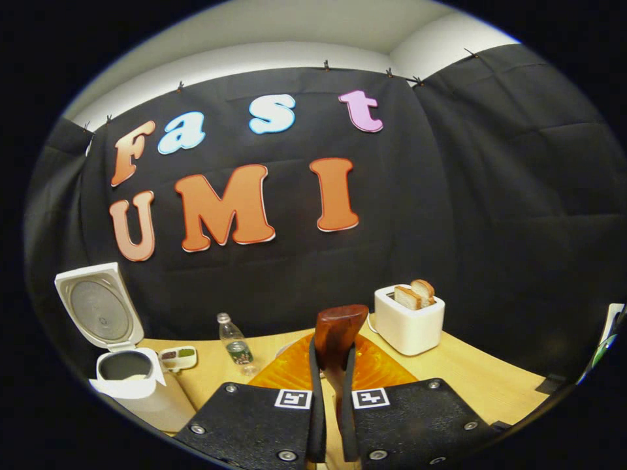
What's the straight distance from the wooden spoon @ (337, 333) over to the spot at pixel (225, 261)?
(A) 1077 mm
(B) 693 mm
(C) 2601 mm
(D) 1674 mm

(B) 693 mm

Tell me the distance from the camera to the spot at pixel (230, 98).
(A) 672 mm
(B) 432 mm
(C) 1045 mm
(D) 277 mm

(A) 672 mm

Which one's nearer, the spot at pixel (431, 95) or the wooden spoon @ (337, 333)?
(A) the spot at pixel (431, 95)
(B) the wooden spoon @ (337, 333)

(B) the wooden spoon @ (337, 333)

How far away does the spot at pixel (204, 319) sit from the point where this was shot?
(A) 702 mm
(B) 389 mm
(C) 1268 mm
(D) 216 mm

(A) 702 mm

between the spot at pixel (281, 375) and the spot at pixel (225, 261) which is further from camera
(A) the spot at pixel (225, 261)
(B) the spot at pixel (281, 375)

(A) the spot at pixel (225, 261)

Work out how far the spot at pixel (250, 211) is from the camera's viewpoint.
(A) 507 mm
(B) 362 mm
(C) 709 mm
(D) 993 mm

(C) 709 mm

What's the distance to the spot at pixel (192, 176) from the camera position?
(A) 666 mm
(B) 1397 mm
(C) 318 mm

(A) 666 mm

